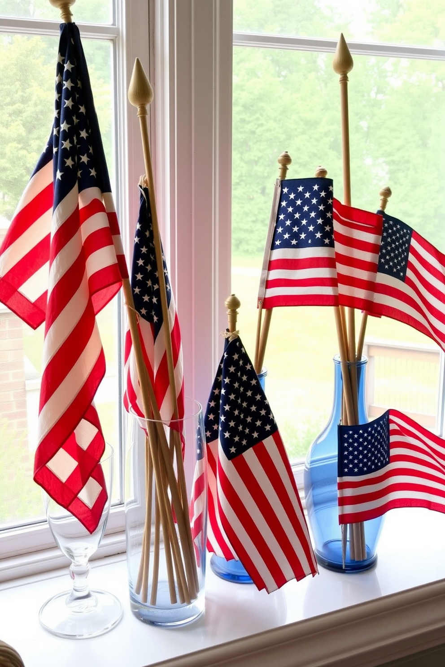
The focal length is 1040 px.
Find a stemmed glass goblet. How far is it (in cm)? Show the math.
Position in the image: (79, 549)
Opposite edges: (77, 638), (106, 444)
Size in pixels = √((106 − 77)² + (638 − 444)²) = 196 px
Actual size ≈ 21.4 cm
Depth = focal length × actual size / size in pixels = 1040 × 21.4 / 196 = 113.6 cm
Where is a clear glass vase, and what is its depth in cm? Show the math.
Position in the image: (167, 518)
Opposite edges: (165, 624), (187, 400)
Size in pixels = √((187 − 165)² + (624 − 400)²) = 225 px
Actual size ≈ 24.4 cm
Depth = focal length × actual size / size in pixels = 1040 × 24.4 / 225 = 112.8 cm
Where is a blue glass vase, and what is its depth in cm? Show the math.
Position in the image: (234, 566)
Opposite edges: (228, 580), (264, 368)
Size in pixels = √((264 − 228)² + (580 − 368)²) = 215 px
Actual size ≈ 25.5 cm
Depth = focal length × actual size / size in pixels = 1040 × 25.5 / 215 = 123.3 cm
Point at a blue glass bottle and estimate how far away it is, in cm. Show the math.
Position in the image: (328, 487)
Opposite edges: (334, 569), (336, 357)
Size in pixels = √((336 − 334)² + (569 − 357)²) = 212 px
Actual size ≈ 25.4 cm
Depth = focal length × actual size / size in pixels = 1040 × 25.4 / 212 = 124.6 cm
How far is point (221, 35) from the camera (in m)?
1.20
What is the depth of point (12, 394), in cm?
121.8
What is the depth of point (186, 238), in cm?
123.0
